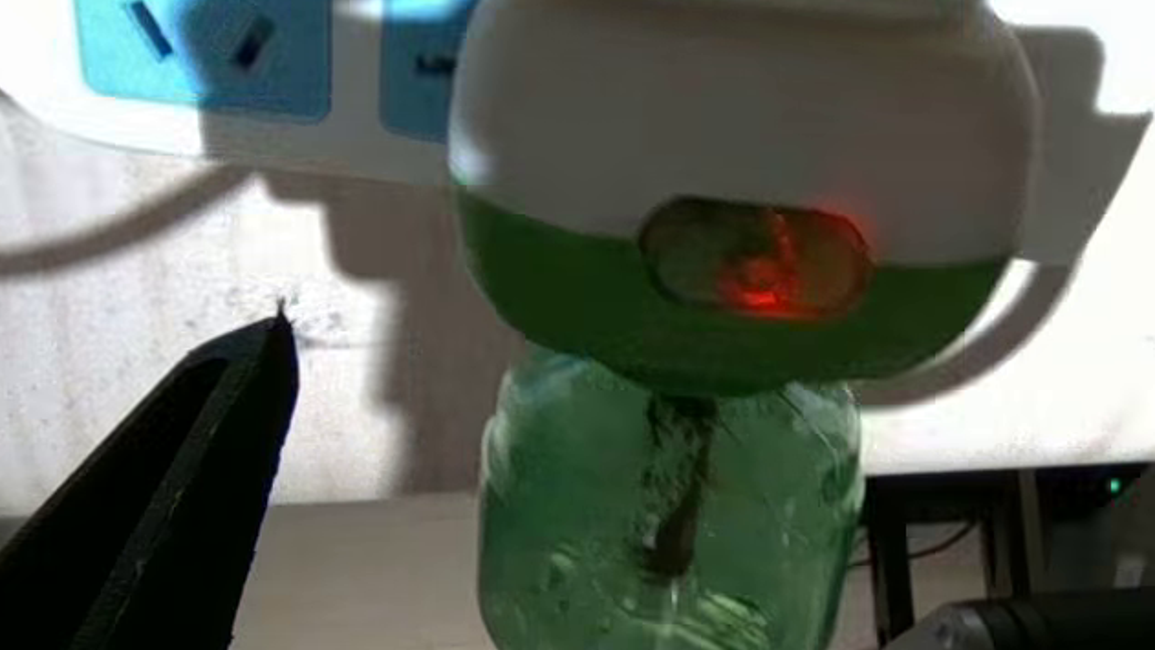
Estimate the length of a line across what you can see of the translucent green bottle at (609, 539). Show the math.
Actual size ≈ 4.4 cm
Opposite edges: (482, 525), (843, 566)
Size in the image = sqrt((843 - 482)^2 + (566 - 525)^2) = 363 px
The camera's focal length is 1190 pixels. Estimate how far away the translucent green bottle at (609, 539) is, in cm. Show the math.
Depth = focal length * actual size / size in the image = 1190 * 4.4 / 363 = 14.4 cm
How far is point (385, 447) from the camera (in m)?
0.235
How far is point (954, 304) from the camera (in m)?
0.102
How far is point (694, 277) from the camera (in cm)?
9.5
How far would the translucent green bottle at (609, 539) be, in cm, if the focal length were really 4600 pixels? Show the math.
Depth = focal length * actual size / size in the image = 4600 * 4.4 / 363 = 55.8 cm
